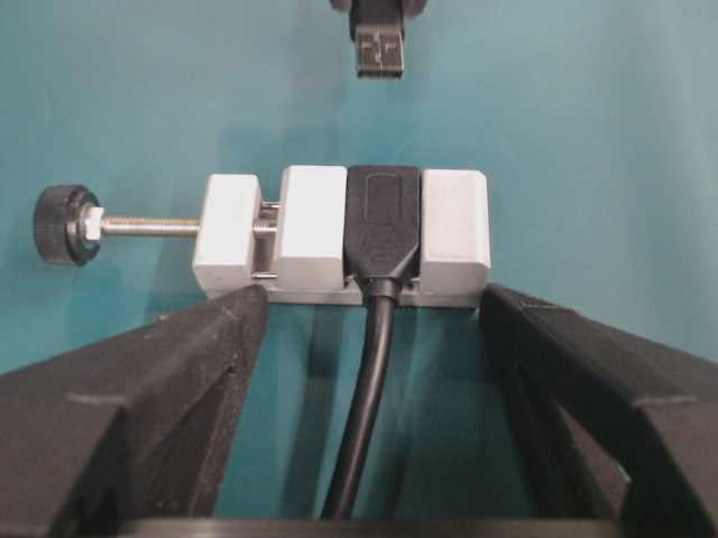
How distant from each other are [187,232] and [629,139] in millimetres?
107

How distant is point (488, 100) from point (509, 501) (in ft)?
0.32

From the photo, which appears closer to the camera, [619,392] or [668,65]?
[619,392]

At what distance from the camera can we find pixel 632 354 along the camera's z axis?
9.4 centimetres

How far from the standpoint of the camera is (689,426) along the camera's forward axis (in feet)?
0.24

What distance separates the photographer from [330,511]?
5.30 inches

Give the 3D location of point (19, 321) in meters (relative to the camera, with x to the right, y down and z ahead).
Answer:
(-0.072, 0.012, 0.156)

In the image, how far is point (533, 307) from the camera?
0.413 ft

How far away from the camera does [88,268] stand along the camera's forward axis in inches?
6.37

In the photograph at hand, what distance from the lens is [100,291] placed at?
0.522 ft

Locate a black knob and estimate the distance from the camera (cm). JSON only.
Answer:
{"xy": [62, 224], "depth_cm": 14.0}

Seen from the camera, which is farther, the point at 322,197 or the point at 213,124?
the point at 213,124

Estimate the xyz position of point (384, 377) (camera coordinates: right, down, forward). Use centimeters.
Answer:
(0.7, 2.2, 14.4)

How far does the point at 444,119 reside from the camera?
0.582 feet

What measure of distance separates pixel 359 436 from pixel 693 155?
10.5cm

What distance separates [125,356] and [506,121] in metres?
0.12

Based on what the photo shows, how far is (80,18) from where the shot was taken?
0.20m

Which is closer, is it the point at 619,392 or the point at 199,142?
the point at 619,392
